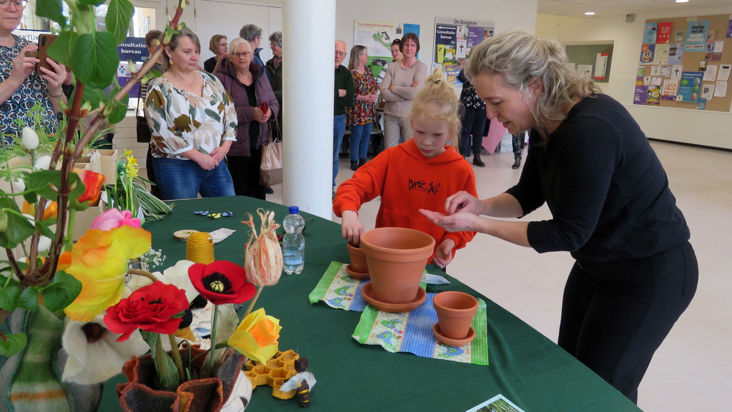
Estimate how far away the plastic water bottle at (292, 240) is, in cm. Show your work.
Edges: (293, 205), (293, 273)
Actual span: about 21.1 cm
Apparent span = 273 - 205 = 68 px
Focal length: about 490 px
Distance from the camera = focal length * actual span / apparent span = 490 * 21.1 / 68 = 152.0 cm
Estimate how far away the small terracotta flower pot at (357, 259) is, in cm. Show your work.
Edges: (350, 242), (355, 272)
Actual span: about 8.2 cm
Apparent span = sqrt((355 - 350)^2 + (272 - 242)^2) = 30 px
Distance from the camera = focal length * actual span / apparent span = 490 * 8.2 / 30 = 133.9 cm
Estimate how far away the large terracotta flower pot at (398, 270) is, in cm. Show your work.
Edges: (397, 227), (397, 303)
Actual span: about 17.6 cm
Apparent span = 303 - 227 = 76 px
Distance from the camera = focal length * actual span / apparent span = 490 * 17.6 / 76 = 113.5 cm
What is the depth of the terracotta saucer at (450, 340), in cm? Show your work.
Edges: (432, 332), (475, 336)
Actual span: about 9.0 cm
Apparent span = sqrt((475 - 432)^2 + (336 - 332)^2) = 43 px
Distance from the camera = focal length * actual span / apparent span = 490 * 9.0 / 43 = 102.6 cm
